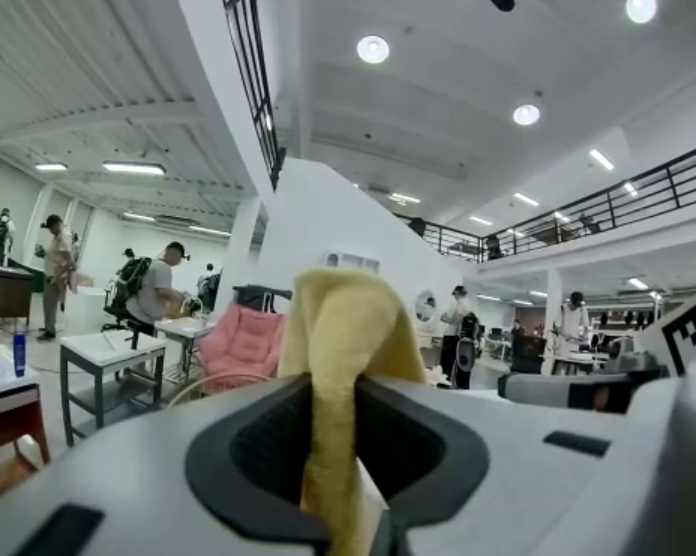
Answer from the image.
Question: Work out how far the spot at (204, 128) is from the camera's viewpoint. Answer in a sentence.
Answer: Its depth is about 1.85 m.

Question: How much is the distance from the spot at (287, 273) to the spot at (488, 84)? Tell me briefly.
Answer: Approximately 6.08 m.

Question: the depth at the spot at (362, 110)? Answer in a sentence.
Answer: It's roughly 5.28 m from the lens.

Question: Say the depth of the spot at (488, 84). Tell me briefly.
Answer: 3.69 m, roughly.

Question: How far apart, point to point, are the spot at (362, 110) and the spot at (252, 60)? Answer in a sentence.
Answer: It's about 4.39 m.

Question: Determine whether the spot at (440, 195) is positioned at a distance of less than 3.6 m from the camera.
Answer: no

Question: Okay, the spot at (441, 189) versus the spot at (287, 273): which one's closer to the camera? Tell me briefly.
Answer: Closer: the spot at (287, 273)

